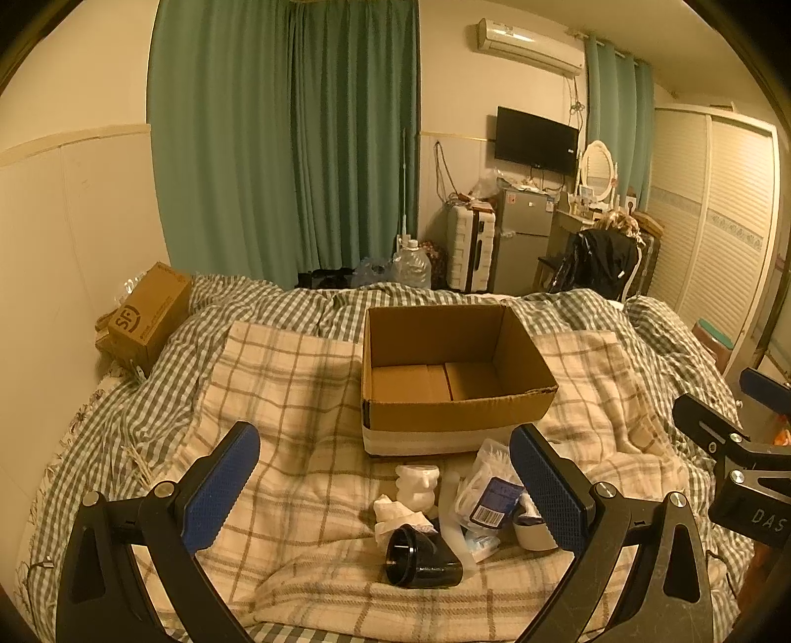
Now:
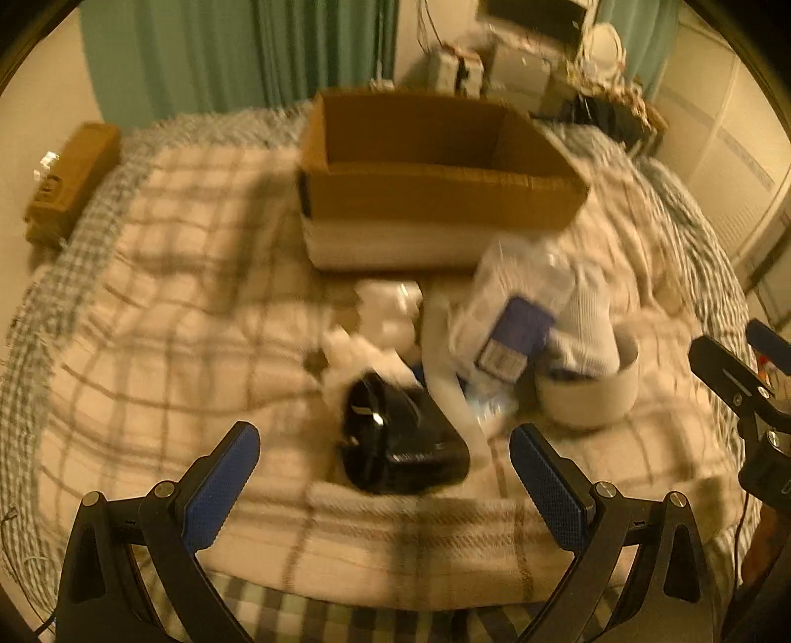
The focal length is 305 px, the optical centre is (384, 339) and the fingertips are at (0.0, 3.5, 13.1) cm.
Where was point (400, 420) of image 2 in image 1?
[423, 550]
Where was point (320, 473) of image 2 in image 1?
[373, 579]
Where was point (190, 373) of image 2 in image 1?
[273, 514]
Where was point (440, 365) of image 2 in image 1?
[449, 519]
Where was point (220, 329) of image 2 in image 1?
[296, 487]
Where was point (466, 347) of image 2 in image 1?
[466, 509]
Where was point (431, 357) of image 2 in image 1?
[444, 514]
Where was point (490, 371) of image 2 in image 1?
[479, 522]
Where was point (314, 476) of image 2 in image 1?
[370, 580]
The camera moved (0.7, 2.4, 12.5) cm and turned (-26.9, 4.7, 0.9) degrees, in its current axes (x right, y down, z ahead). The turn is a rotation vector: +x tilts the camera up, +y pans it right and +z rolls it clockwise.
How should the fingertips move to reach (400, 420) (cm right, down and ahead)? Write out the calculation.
Match in image 1: (423, 550)
Lens distortion: too large to triangulate
Estimated depth ≈ 13.5 cm
Right of the camera = (x − centre x) × depth ÷ focal length = (400 − 384) × 13.5 ÷ 305 = 0.7 cm
Down from the camera = (y − centre y) × depth ÷ focal length = (420 − 339) × 13.5 ÷ 305 = 3.6 cm
Offset = (right, down, depth) − fingertips = (0.7, 3.6, 13.5) − (0.0, 3.5, 13.1) = (0.7, 0.1, 0.4) cm
Between the fingers? yes
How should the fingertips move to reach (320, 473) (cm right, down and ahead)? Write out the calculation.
Match in image 1: (373, 579)
Lens distortion: too large to triangulate
Estimated depth ≈ 15.1 cm
Right of the camera ≈ -3.4 cm
Down from the camera ≈ 7.2 cm
Offset = (right, down, depth) − fingertips = (-3.4, 7.2, 15.1) − (0.0, 3.5, 13.1) = (-3.4, 3.7, 2.0) cm
Between the fingers? no
